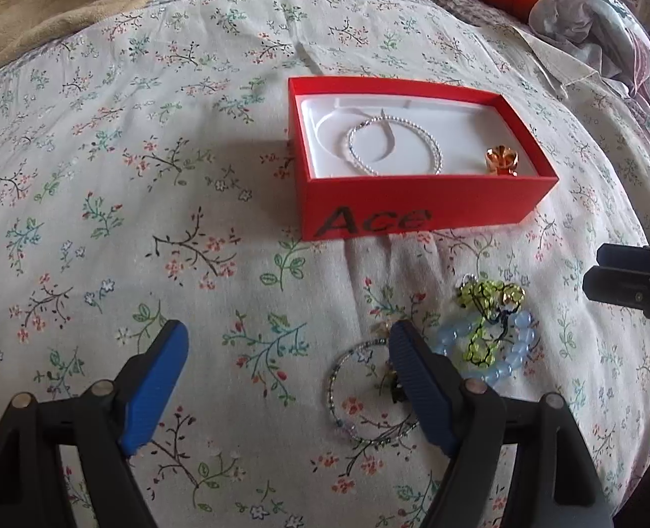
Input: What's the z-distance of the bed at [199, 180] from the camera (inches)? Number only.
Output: 7.5
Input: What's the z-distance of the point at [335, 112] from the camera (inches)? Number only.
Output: 7.5
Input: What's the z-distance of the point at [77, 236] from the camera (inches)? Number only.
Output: 6.4
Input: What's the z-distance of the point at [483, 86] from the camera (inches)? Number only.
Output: 11.9
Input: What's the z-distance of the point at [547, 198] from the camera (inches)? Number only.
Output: 9.1
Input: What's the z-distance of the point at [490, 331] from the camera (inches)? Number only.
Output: 6.5
